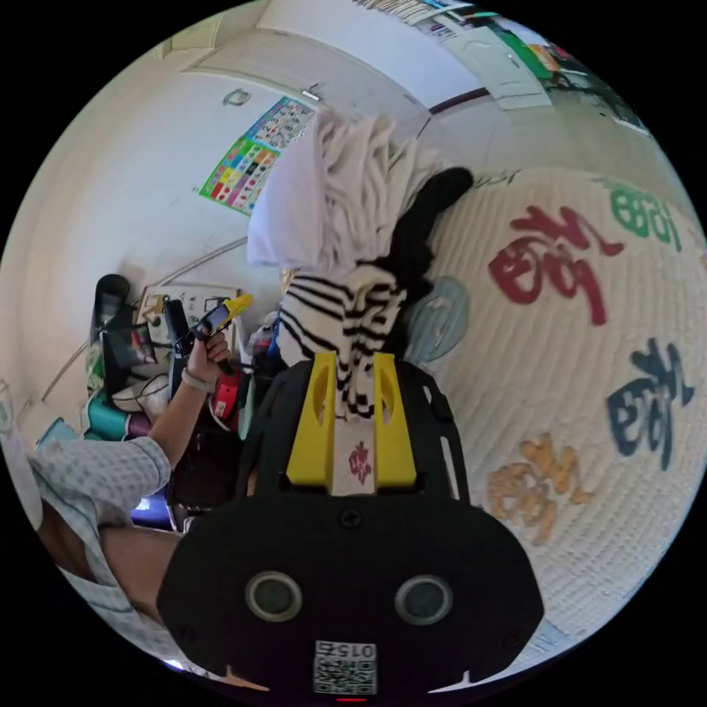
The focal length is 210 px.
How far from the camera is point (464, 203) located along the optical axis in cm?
9.6

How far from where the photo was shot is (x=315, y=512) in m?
0.04

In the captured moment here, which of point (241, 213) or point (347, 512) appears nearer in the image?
point (347, 512)

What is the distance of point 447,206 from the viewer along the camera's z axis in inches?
4.20

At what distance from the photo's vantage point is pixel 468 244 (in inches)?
3.65

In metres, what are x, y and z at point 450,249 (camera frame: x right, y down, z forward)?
(0.055, -0.064, 0.104)

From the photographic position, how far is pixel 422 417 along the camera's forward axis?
0.256ft

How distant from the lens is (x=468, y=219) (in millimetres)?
93

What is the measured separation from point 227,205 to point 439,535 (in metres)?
1.40

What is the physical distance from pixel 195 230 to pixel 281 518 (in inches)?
55.17

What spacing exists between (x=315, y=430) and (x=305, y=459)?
0.01m

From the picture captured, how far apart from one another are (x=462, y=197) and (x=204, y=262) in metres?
1.32

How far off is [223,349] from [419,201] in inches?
16.26

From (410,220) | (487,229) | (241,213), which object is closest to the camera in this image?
(487,229)

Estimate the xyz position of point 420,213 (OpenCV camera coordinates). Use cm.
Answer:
(4.2, -9.3, 10.9)

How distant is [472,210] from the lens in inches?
3.57

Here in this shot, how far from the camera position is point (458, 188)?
3.82 inches

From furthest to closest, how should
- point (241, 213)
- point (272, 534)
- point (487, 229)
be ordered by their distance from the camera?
1. point (241, 213)
2. point (487, 229)
3. point (272, 534)

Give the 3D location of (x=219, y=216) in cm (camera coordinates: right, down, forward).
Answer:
(-75.8, -79.2, 84.7)

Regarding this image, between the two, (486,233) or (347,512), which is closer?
(347,512)

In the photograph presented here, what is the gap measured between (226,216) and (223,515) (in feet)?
4.46

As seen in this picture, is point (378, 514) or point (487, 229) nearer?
point (378, 514)

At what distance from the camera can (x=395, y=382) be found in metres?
0.09
